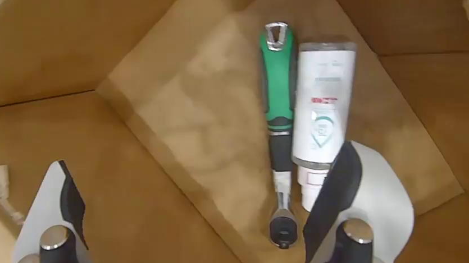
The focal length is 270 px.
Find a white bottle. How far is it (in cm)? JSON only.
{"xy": [323, 107], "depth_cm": 20.3}
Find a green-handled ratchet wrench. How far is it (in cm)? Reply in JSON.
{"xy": [278, 102], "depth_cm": 22.2}
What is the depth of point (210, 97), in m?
0.254
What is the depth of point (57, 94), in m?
0.224
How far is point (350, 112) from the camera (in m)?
0.229
